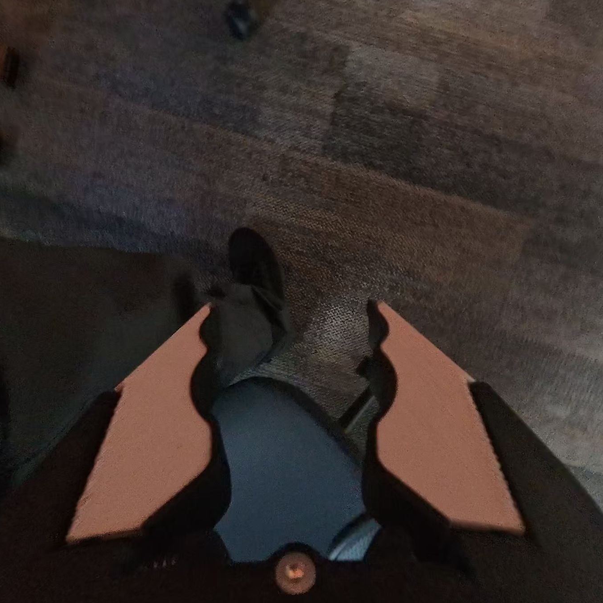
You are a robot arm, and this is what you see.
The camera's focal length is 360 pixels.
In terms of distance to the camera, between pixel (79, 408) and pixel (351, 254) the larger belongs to pixel (351, 254).
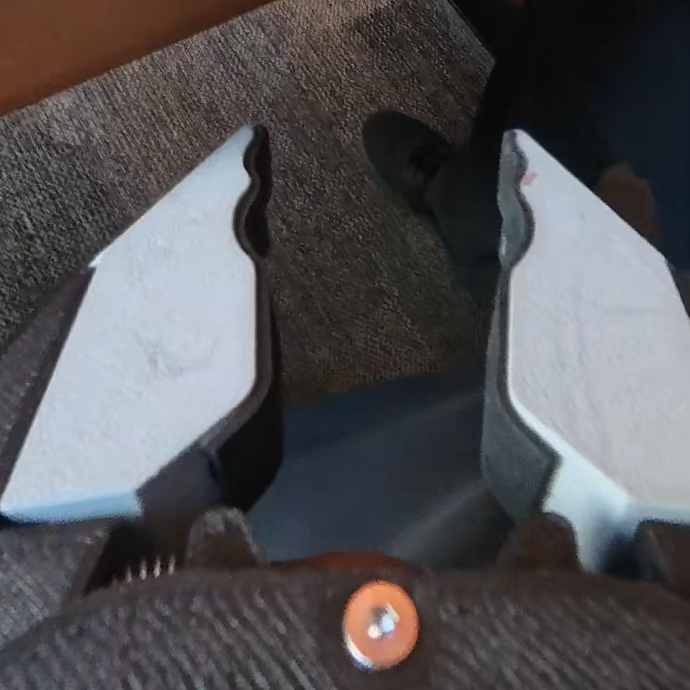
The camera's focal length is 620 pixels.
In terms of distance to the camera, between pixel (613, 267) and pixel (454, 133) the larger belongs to pixel (454, 133).
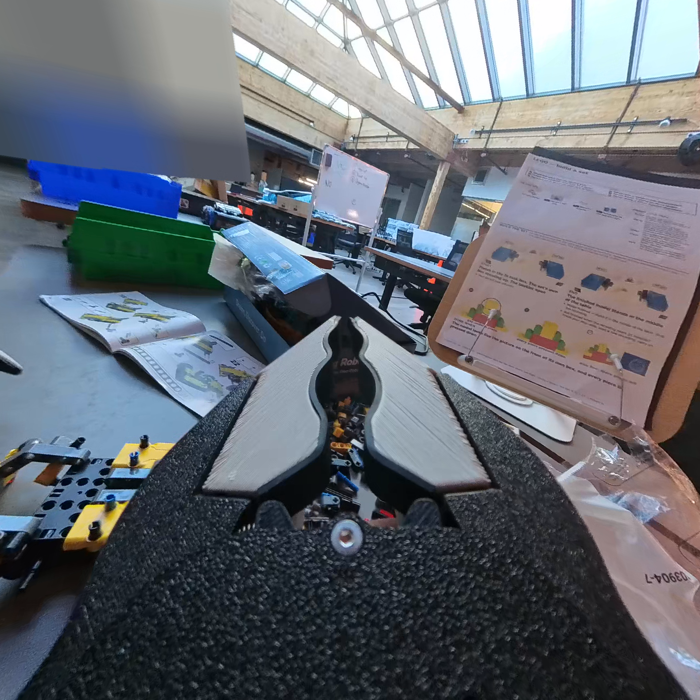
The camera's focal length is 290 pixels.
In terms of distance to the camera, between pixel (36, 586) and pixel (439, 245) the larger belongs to pixel (439, 245).
